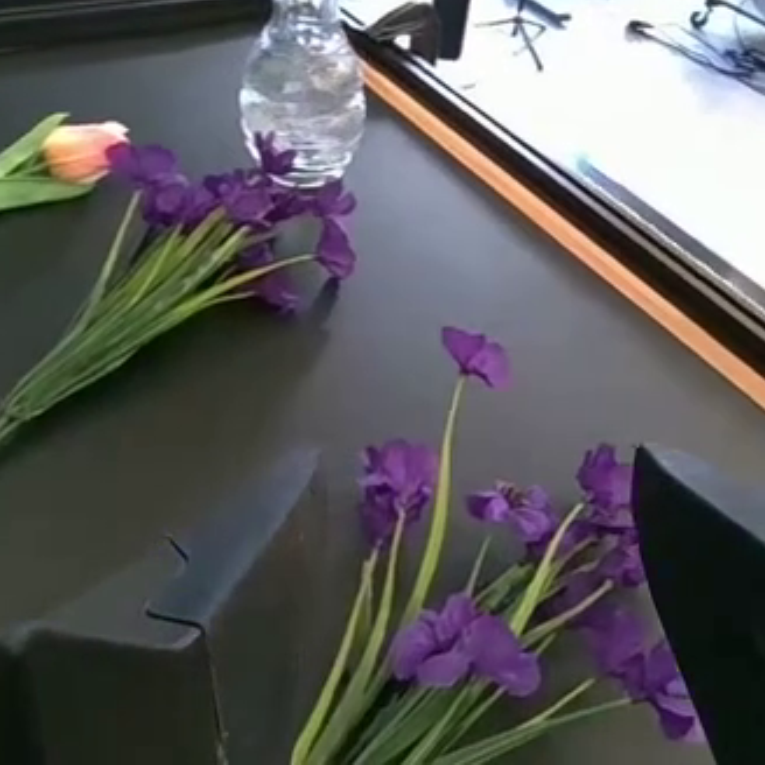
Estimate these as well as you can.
Q1. Fingertips to the purple flower located at [472, 623], what's the distance?
A. 0.134 m
B. 0.023 m
C. 0.041 m
D. 0.074 m
A1. A

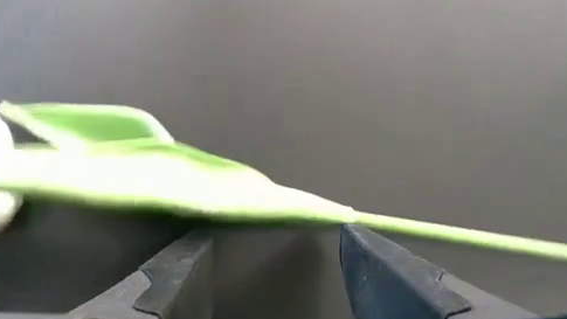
Q2. Fingertips to the stem located at [481, 238], what's the distance?
A. 0.150 m
B. 0.082 m
A2. B

